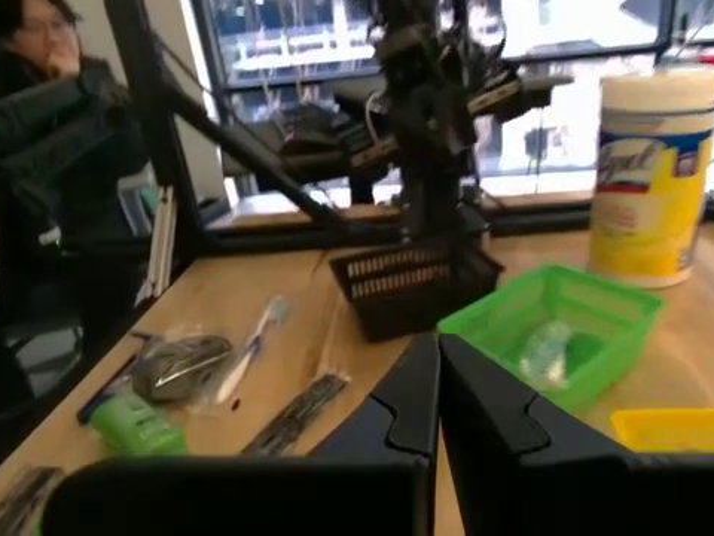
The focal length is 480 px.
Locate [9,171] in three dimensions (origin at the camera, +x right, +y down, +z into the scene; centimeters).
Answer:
(-47.2, -13.1, 69.7)

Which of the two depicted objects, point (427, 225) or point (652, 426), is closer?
point (652, 426)

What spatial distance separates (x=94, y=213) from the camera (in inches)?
33.08

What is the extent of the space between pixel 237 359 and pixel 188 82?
0.382 meters

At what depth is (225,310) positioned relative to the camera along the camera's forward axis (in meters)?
0.564

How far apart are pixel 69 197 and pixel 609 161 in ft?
2.517

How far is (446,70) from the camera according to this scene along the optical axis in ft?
1.486

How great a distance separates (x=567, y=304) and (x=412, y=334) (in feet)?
0.483

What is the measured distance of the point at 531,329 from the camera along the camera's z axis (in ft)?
1.408

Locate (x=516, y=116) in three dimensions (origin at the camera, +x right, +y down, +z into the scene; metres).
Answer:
(0.159, -0.150, 0.469)

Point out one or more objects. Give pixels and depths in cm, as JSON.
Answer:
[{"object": "person", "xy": [2, 164], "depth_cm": 69.1}]

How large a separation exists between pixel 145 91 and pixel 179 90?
4.0 centimetres

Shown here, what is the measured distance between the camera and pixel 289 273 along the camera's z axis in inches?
24.95

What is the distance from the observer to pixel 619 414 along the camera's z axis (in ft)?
0.878

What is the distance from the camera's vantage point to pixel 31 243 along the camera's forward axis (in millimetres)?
744

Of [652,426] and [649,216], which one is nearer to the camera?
[652,426]

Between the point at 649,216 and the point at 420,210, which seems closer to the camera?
the point at 649,216

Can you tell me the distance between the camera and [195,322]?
0.537m
